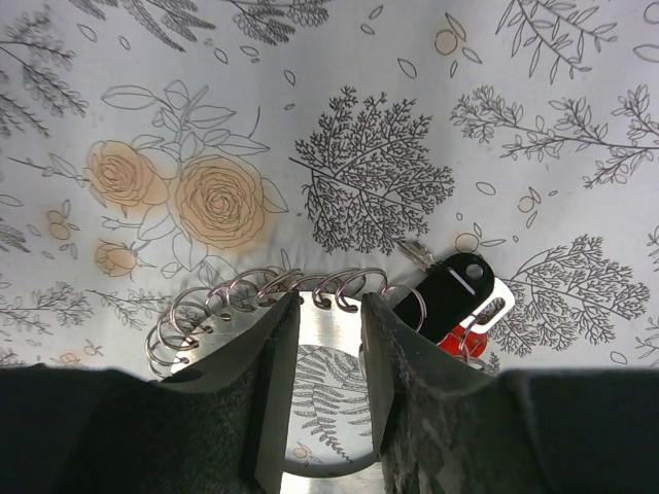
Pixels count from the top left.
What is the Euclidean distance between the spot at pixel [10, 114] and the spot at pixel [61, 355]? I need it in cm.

12

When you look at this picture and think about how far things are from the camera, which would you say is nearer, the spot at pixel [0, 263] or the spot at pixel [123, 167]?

spot at pixel [123, 167]

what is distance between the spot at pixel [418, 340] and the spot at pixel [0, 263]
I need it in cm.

19

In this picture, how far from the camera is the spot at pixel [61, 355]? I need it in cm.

20

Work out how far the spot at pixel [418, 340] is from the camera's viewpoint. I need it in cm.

10

